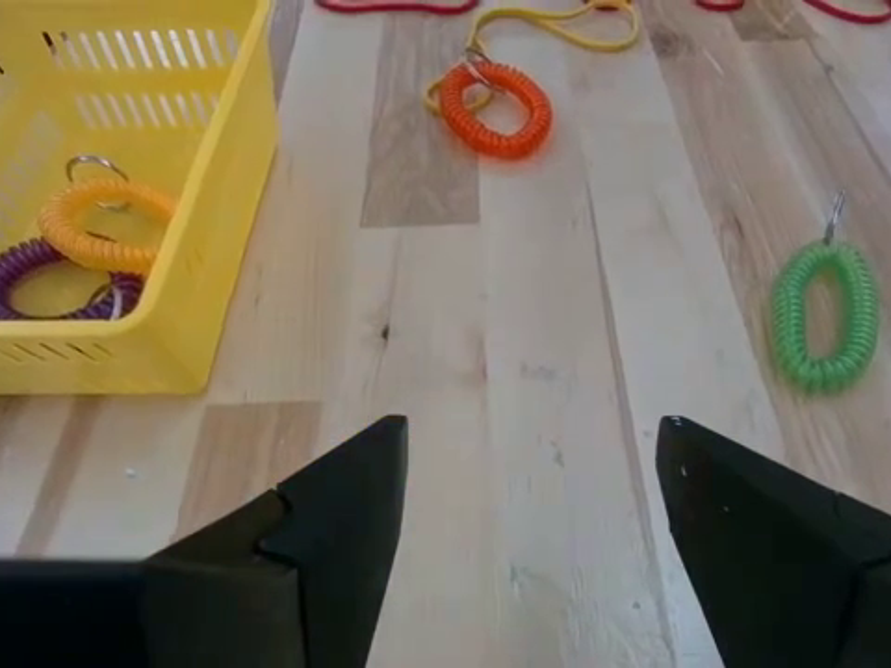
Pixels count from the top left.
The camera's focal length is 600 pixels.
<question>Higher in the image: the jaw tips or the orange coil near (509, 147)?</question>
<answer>the orange coil near (509, 147)</answer>
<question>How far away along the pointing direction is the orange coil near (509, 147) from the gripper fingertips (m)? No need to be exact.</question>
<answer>0.16 metres</answer>
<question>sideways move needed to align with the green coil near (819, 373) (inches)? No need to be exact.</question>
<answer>right by 4 inches</answer>
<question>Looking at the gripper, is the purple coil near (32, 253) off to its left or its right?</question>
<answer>left</answer>
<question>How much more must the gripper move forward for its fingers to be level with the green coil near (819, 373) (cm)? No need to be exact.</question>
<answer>8 centimetres</answer>
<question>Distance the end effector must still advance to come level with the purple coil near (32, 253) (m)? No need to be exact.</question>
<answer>0.11 metres</answer>
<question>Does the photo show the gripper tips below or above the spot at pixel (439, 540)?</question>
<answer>above</answer>
